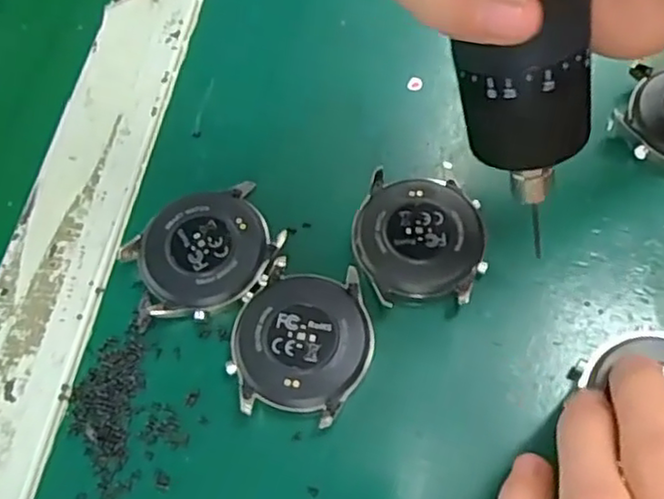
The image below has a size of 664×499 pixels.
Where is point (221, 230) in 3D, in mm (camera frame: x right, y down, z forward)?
(-39, -7, 230)

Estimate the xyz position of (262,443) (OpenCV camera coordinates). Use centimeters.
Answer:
(-2.2, 6.2, 20.8)

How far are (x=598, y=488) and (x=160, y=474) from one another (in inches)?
5.02

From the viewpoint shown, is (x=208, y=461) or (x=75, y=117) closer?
(x=208, y=461)

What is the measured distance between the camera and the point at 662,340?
8.25 inches

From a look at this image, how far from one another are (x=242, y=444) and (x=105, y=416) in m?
0.05

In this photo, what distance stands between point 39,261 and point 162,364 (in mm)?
64

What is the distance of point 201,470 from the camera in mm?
204

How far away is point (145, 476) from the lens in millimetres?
204

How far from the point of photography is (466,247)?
0.735ft

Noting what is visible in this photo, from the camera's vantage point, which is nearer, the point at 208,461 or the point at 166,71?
the point at 208,461

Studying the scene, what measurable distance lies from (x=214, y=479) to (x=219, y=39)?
7.26 inches

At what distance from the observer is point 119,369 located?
21.9 centimetres

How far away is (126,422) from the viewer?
8.35 inches

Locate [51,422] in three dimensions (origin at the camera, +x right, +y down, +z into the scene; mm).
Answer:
(-92, 57, 214)

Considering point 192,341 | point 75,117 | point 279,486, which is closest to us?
point 279,486

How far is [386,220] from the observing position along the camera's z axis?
22.9 centimetres

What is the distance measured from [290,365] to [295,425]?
20 millimetres

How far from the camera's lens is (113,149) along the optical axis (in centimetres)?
25.9

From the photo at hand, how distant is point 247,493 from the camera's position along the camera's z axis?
20.1cm

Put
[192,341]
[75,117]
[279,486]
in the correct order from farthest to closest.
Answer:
1. [75,117]
2. [192,341]
3. [279,486]

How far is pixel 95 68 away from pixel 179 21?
0.04m
